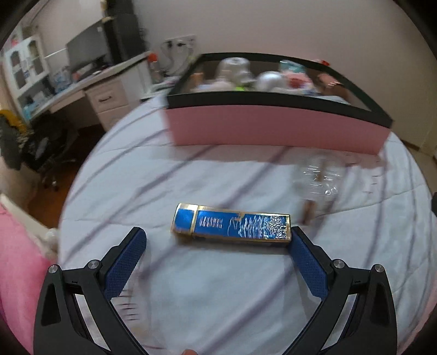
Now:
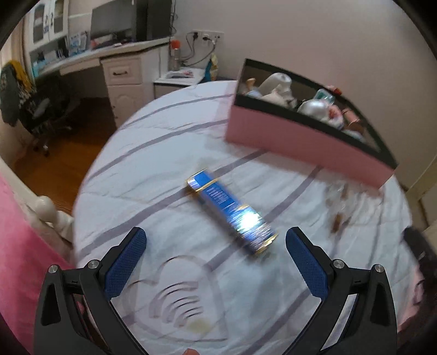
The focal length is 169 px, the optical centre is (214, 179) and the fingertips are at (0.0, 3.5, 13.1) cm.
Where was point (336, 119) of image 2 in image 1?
[302, 86]
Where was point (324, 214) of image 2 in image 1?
[291, 204]
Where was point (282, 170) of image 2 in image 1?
[232, 163]
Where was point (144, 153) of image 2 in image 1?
[100, 177]
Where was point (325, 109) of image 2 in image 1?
[282, 78]
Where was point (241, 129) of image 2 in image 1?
[184, 129]
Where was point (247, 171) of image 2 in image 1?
[187, 174]
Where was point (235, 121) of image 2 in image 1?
[173, 124]
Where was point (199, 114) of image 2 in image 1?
[151, 125]
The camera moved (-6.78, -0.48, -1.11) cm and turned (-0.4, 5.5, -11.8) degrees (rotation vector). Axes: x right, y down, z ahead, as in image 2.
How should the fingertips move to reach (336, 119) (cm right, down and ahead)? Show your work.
Same point in image 1: (302, 86)
Lens distortion: too large to triangulate
Depth: about 19.9 cm
Right of the camera: about 19.0 cm
Down from the camera: about -9.4 cm
From the fingertips = (right, down, depth) - fingertips = (19.0, -9.4, 19.9) - (0.0, 3.5, 13.1) = (19.0, -12.9, 6.8) cm
Between the fingers? no
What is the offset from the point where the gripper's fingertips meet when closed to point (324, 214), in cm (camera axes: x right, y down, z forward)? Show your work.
Same point in image 1: (291, 204)
Lens distortion: too large to triangulate
Depth: about 13.9 cm
Right of the camera: about 10.9 cm
Down from the camera: about 3.4 cm
From the fingertips = (right, down, depth) - fingertips = (10.9, 3.4, 13.9) - (0.0, 3.5, 13.1) = (10.9, -0.1, 0.8) cm
Between the fingers? no
